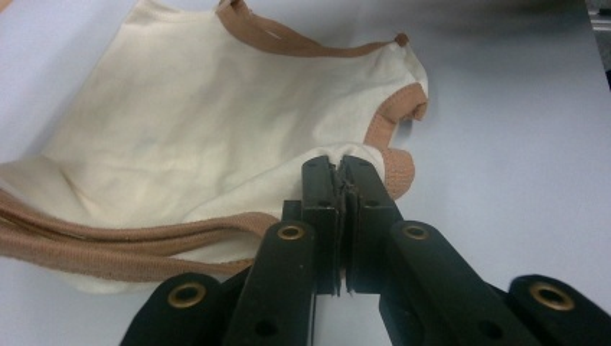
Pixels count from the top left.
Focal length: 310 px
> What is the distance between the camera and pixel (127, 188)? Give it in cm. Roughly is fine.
Approx. 18 centimeters.
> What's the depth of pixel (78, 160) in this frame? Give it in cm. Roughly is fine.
Approx. 20 centimeters.
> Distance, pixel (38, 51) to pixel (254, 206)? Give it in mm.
Approx. 271 millimeters.
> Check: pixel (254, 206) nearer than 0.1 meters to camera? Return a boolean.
False
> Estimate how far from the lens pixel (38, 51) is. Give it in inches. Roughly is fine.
Approx. 11 inches.
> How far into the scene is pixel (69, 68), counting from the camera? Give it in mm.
Approx. 249 millimeters.
